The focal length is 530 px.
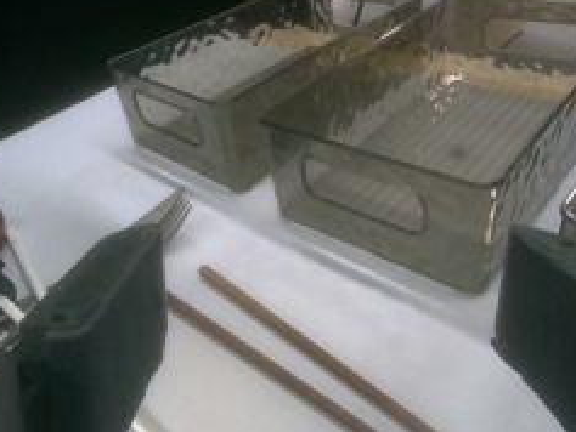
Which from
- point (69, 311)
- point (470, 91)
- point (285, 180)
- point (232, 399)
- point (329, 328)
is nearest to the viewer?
point (69, 311)

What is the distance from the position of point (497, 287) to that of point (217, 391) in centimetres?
16.4

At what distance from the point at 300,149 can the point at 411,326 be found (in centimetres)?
12.0

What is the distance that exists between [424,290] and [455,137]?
0.550 feet

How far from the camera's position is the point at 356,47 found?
0.445 metres

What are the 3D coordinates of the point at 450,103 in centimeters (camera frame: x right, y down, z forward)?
(14.2, -9.9, 46.3)

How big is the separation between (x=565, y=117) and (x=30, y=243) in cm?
36.9

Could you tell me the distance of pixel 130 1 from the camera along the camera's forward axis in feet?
2.452

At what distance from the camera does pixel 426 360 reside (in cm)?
26.7

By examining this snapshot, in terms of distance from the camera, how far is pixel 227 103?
358mm

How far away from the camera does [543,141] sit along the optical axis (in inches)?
11.12

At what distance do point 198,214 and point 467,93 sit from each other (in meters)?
0.265

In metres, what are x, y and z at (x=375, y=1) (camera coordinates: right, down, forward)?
(0.088, -0.217, 0.535)

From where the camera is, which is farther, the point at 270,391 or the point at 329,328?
the point at 329,328

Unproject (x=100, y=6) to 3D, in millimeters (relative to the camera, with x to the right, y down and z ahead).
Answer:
(-256, -288, 722)

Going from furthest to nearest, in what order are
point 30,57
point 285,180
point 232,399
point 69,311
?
point 30,57 → point 285,180 → point 232,399 → point 69,311

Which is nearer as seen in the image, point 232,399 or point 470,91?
point 232,399

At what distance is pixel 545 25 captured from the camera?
1.423ft

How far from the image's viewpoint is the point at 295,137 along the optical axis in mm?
312

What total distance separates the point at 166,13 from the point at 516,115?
55.6 cm

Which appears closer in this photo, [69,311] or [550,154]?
[69,311]

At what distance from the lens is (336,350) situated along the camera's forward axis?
0.279 m

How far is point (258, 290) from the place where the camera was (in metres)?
0.321
